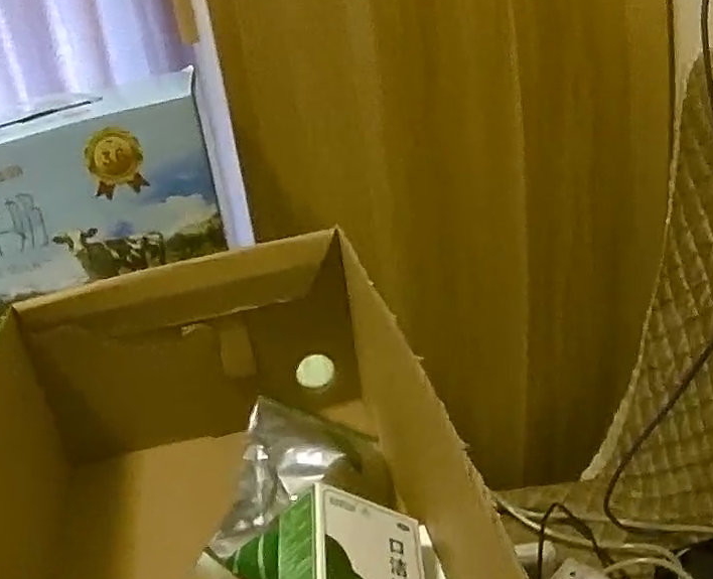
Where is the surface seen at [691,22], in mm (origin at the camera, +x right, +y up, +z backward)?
(375, 306, -746)

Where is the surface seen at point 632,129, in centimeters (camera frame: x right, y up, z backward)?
(32.2, 19.3, -82.6)

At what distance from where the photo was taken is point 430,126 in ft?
2.524

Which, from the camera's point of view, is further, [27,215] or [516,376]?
[516,376]

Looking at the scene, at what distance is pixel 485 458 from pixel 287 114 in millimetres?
529

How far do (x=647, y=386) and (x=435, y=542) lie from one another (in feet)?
1.860

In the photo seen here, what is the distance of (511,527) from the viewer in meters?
0.826

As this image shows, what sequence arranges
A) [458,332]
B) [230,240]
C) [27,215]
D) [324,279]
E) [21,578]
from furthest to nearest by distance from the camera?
[458,332], [230,240], [27,215], [324,279], [21,578]

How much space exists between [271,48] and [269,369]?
1.166 feet

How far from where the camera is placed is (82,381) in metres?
0.461

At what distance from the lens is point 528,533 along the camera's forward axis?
0.816 m

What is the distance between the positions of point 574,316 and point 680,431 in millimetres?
210

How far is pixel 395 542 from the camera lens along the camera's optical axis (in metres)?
0.307

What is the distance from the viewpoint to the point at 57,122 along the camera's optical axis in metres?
0.556

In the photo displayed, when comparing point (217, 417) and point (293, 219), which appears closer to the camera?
point (217, 417)

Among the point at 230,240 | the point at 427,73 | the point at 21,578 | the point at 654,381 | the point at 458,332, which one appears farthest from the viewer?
the point at 458,332

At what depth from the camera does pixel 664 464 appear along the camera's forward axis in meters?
0.792

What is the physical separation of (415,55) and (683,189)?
301 millimetres

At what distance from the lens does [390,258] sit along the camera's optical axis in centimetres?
82.2

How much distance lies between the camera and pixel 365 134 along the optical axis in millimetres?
757

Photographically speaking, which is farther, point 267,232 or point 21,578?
point 267,232

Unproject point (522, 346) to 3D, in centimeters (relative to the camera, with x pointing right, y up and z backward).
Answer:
(20.5, -6.6, -91.9)

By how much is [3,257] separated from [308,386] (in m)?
0.290
